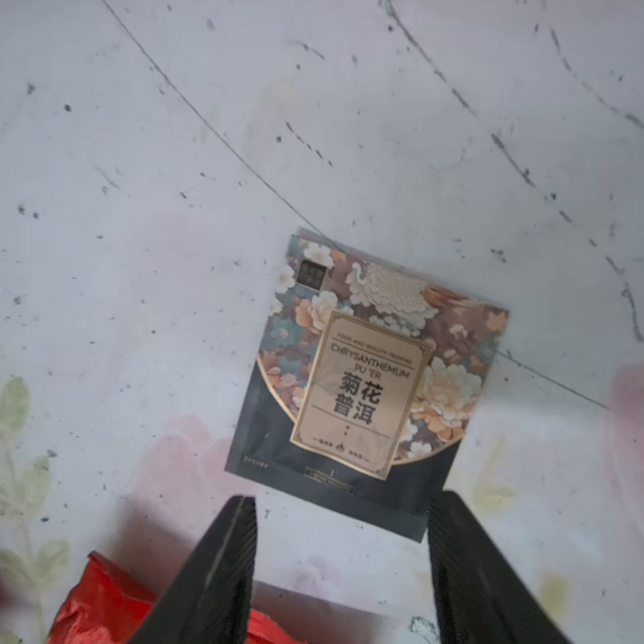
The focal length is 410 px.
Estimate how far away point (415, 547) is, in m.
0.154
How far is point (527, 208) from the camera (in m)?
0.136
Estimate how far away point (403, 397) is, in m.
0.148
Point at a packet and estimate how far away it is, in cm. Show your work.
Pixel: (378, 347)
Edges: (317, 503), (402, 271)
Size in pixels = √((402 − 317)² + (503 − 271)²) = 247 px
Actual size ≈ 8.9 cm
Depth = focal length × actual size / size in pixels = 410 × 8.9 / 247 = 14.8 cm
